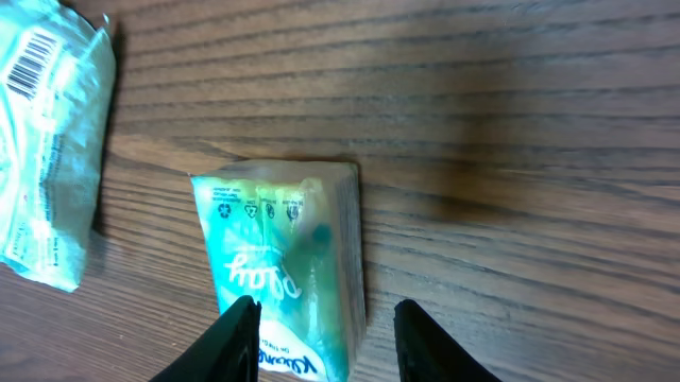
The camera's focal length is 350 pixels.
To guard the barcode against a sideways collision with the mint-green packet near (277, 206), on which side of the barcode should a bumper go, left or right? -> right
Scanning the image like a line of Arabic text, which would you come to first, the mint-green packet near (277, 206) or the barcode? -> the mint-green packet
